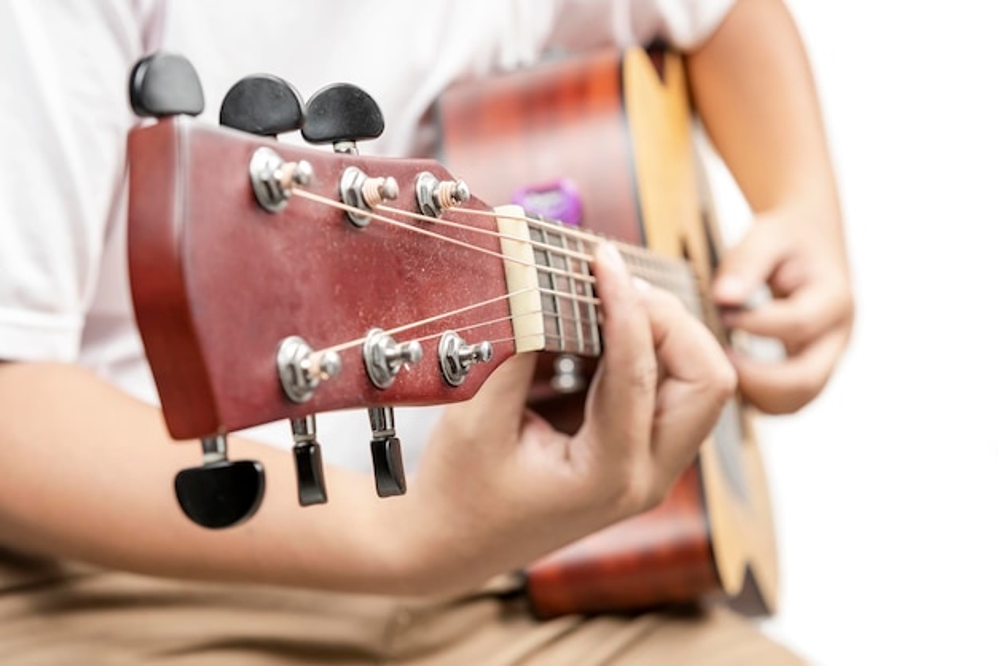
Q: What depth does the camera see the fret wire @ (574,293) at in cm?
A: 76.1 cm
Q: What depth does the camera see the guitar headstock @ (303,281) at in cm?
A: 58.6 cm
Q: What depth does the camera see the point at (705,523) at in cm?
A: 95.9 cm
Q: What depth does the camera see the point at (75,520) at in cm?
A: 78.8 cm
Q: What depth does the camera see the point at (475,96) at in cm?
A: 96.8 cm
